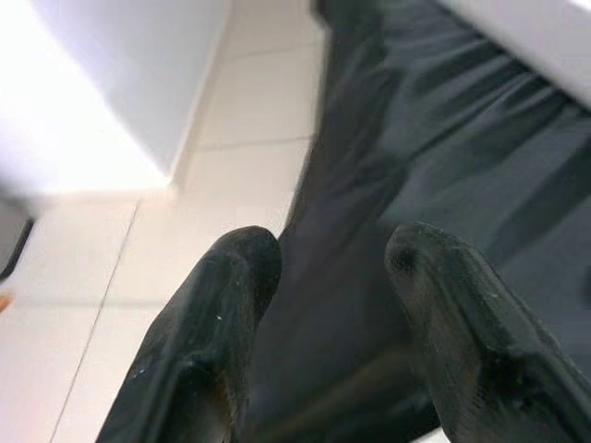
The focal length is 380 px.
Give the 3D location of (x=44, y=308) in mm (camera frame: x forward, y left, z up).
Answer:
(917, 633, -219)

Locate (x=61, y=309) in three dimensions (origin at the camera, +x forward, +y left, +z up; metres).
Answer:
(0.903, 0.582, -0.218)

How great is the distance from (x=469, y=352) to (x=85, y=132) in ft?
3.107

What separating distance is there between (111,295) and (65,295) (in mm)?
141

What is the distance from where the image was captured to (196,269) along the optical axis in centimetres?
7.5

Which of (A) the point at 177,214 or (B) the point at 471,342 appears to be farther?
(A) the point at 177,214

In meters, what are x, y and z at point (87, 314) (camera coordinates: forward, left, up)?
(0.877, 0.503, -0.222)

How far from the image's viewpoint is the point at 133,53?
2.712ft

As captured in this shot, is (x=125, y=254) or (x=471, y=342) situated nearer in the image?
(x=471, y=342)

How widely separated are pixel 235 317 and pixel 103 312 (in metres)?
0.939

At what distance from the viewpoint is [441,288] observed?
70mm

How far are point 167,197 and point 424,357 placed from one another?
98.7cm

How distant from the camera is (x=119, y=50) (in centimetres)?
80.9

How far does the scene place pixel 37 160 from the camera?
898mm

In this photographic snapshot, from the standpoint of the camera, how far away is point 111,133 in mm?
828

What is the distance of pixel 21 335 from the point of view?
35.20 inches

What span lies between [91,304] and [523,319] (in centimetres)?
100.3

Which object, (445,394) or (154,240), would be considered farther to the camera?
(154,240)

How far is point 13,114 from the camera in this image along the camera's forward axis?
2.650 ft

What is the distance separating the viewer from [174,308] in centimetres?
6.6
